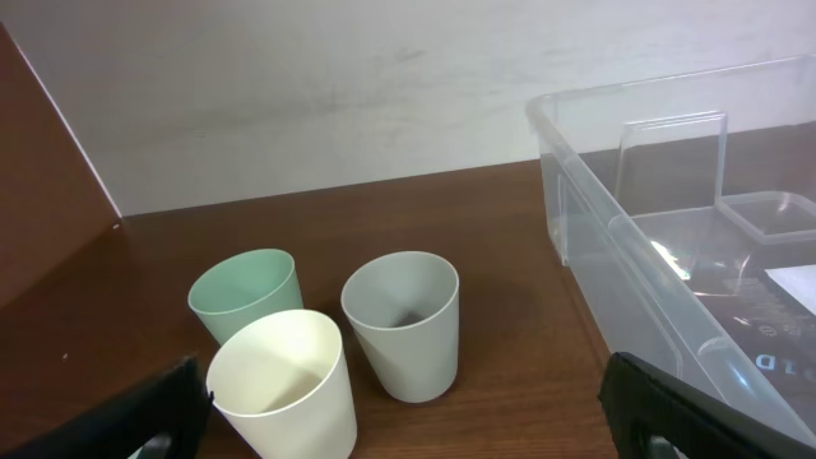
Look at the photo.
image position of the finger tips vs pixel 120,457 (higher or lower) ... higher
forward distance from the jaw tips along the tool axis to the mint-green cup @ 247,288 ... 217 millimetres
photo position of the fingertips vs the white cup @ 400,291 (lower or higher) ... lower
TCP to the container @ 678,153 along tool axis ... 317 millimetres
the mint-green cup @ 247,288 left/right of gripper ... left
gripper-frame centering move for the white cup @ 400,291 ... 5 millimetres left and 105 millimetres down
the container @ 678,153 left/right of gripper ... right
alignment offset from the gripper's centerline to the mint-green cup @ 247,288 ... 134 millimetres left and 123 millimetres down
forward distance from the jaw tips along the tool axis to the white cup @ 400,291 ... 188 millimetres
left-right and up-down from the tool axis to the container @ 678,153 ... 260 millimetres right and 35 millimetres down
